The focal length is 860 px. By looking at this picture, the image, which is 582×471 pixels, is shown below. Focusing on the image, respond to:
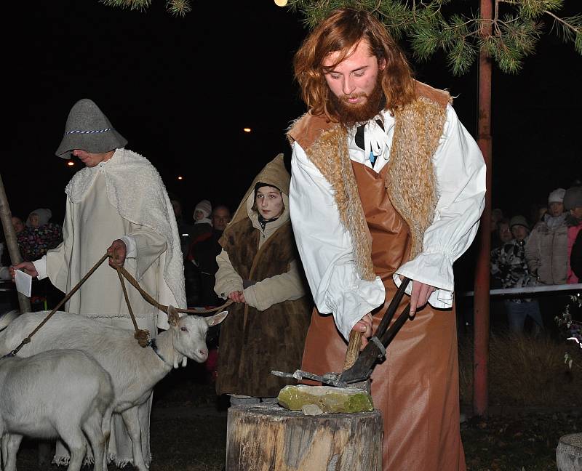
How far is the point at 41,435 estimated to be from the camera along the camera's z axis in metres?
5.56

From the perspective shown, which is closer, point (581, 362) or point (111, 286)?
point (111, 286)

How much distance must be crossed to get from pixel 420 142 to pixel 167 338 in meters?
3.36

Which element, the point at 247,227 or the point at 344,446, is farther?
the point at 247,227

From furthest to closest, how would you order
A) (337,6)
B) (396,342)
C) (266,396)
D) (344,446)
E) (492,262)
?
(492,262) > (266,396) > (337,6) > (396,342) > (344,446)

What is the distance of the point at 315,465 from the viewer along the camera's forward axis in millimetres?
2826

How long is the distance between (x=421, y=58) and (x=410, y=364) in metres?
3.00

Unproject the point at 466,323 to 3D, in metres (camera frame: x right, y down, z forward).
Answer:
(2.79, 1.39, 13.62)

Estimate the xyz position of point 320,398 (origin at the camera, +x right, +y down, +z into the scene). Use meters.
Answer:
(0.10, 0.56, 2.92)

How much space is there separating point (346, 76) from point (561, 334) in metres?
7.84

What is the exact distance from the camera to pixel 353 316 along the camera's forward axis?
3.27 m

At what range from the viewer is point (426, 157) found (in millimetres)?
3375

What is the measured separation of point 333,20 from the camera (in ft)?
11.4

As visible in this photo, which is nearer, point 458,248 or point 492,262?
point 458,248

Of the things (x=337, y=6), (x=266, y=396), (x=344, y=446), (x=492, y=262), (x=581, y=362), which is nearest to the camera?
(x=344, y=446)

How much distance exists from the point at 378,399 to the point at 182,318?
9.75 ft

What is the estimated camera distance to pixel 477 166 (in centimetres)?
336

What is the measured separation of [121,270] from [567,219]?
6.71m

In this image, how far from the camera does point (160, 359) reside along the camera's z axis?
243 inches

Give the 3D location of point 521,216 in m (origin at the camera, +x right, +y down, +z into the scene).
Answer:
(3.29, -0.26, 12.22)

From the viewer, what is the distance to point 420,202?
3.37 meters

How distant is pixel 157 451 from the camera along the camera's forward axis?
24.6 feet

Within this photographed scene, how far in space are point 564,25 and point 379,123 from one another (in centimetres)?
256
